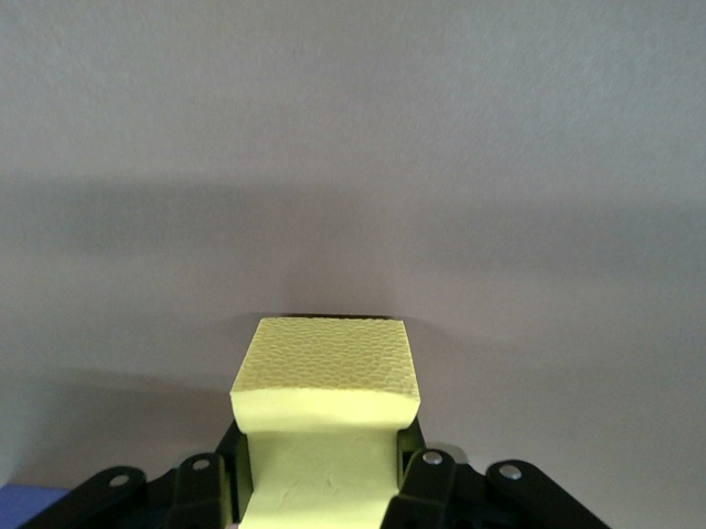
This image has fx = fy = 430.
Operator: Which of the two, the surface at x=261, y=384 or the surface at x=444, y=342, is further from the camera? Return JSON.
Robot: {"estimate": "surface at x=444, y=342"}
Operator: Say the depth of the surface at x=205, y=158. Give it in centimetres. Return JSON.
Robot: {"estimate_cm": 17.7}
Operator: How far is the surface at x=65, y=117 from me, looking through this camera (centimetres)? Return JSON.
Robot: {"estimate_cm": 17.3}
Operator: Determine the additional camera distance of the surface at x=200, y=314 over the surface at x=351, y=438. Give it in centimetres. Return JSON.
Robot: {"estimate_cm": 6.7}
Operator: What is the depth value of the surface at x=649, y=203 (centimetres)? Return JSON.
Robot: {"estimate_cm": 18.1}
